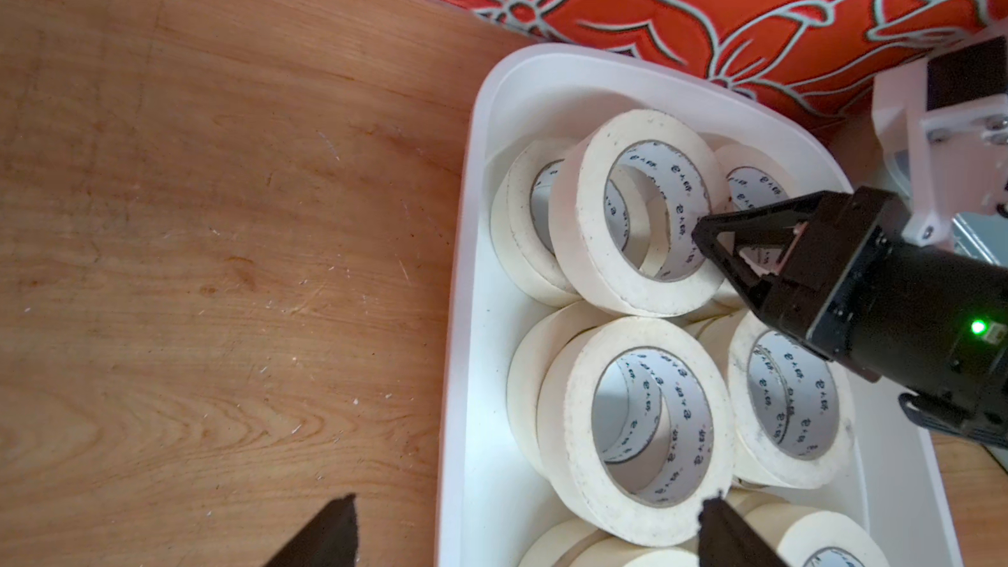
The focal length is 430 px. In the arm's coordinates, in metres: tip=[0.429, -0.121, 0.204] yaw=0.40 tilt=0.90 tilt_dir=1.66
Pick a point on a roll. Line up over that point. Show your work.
Roll: pixel (649, 515)
Where the gripper would land: (438, 490)
Gap right in the picture ≈ 0.113 m
Gap up in the picture ≈ -0.014 m
Picture right, in the arm's axes = (cos(yaw), sin(yaw)) = (cos(0.40), sin(0.40)) = (0.921, 0.389)
Picture up, in the arm's axes = (-sin(yaw), cos(yaw)) = (-0.389, 0.921)
Move = gap right × picture right + gap up × picture up = 0.113 × (0.921, 0.389) + (-0.014) × (-0.389, 0.921) = (0.110, 0.031) m
Goal = tip + move = (0.429, -0.121) + (0.110, 0.031) = (0.539, -0.090) m
Length of the move = √(0.110² + 0.031²) = 0.114 m
Lined up before the move (within 0.02 m)? 0.114 ≥ 0.02, so no
